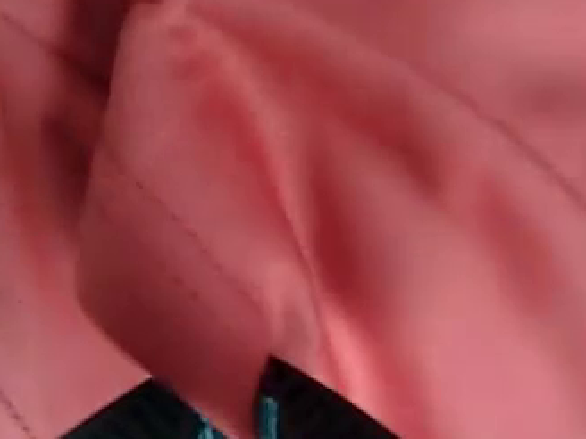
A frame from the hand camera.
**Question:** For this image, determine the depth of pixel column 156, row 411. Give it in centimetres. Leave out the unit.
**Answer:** 11

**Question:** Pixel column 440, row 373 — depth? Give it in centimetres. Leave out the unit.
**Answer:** 15

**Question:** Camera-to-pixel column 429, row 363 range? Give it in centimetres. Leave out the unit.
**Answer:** 15

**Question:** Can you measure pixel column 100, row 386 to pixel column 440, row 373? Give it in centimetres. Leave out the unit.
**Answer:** 6

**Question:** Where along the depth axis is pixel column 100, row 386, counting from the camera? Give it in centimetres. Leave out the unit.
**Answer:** 14

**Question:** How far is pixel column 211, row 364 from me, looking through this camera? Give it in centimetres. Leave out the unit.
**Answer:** 13

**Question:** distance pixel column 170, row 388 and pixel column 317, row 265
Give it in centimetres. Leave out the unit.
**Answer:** 3

